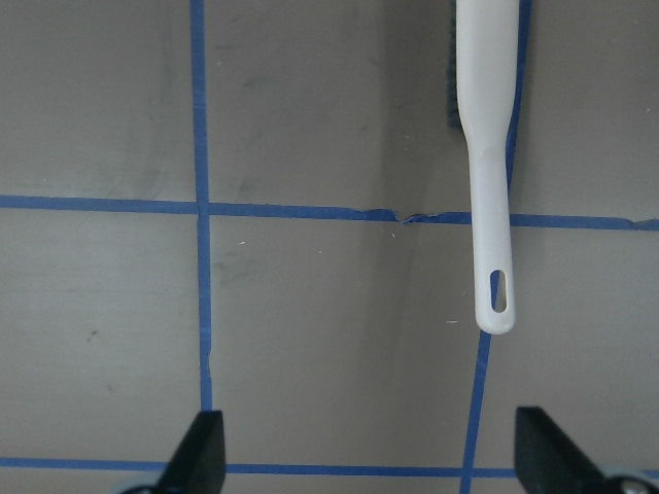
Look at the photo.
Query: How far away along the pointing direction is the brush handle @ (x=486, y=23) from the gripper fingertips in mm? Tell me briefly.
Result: Roughly 153 millimetres ahead of the tips.
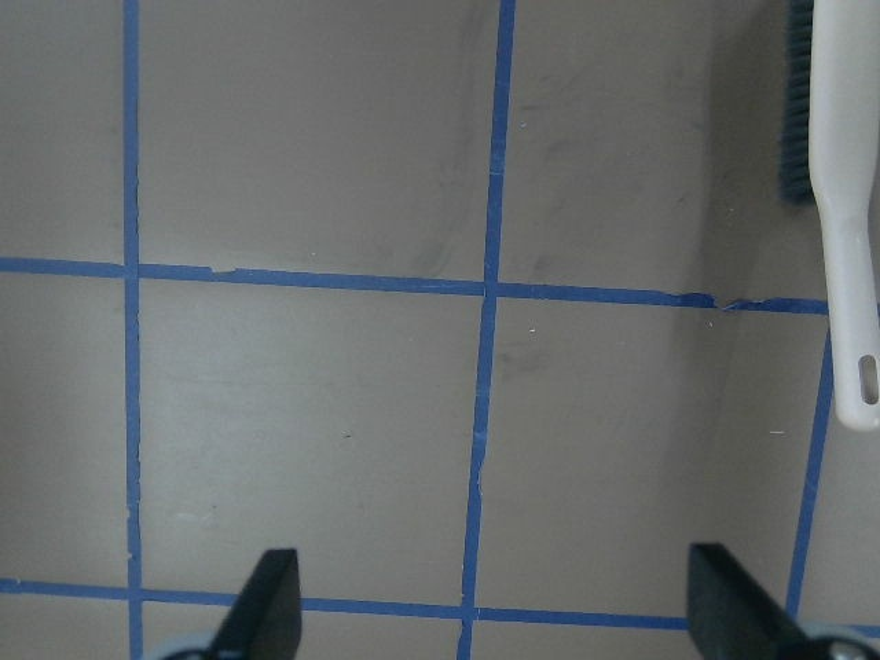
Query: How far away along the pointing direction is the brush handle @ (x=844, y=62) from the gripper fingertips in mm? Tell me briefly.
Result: Roughly 215 millimetres ahead of the tips.
